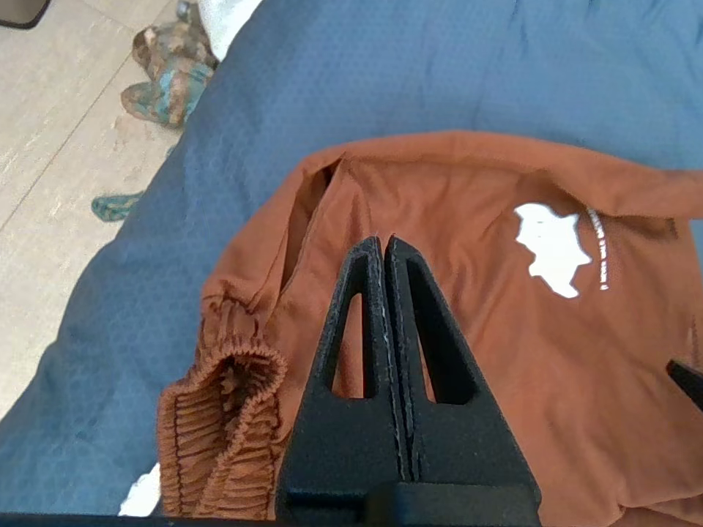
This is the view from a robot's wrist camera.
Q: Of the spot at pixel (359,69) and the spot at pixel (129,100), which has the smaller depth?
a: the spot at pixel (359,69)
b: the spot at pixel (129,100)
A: a
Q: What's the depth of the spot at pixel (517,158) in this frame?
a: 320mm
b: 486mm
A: a
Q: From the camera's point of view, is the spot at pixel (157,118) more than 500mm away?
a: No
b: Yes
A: b
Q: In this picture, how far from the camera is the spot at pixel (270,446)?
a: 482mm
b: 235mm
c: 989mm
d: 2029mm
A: b
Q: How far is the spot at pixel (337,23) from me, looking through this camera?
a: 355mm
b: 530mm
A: a
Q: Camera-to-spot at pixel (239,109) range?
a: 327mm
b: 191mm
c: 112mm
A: a
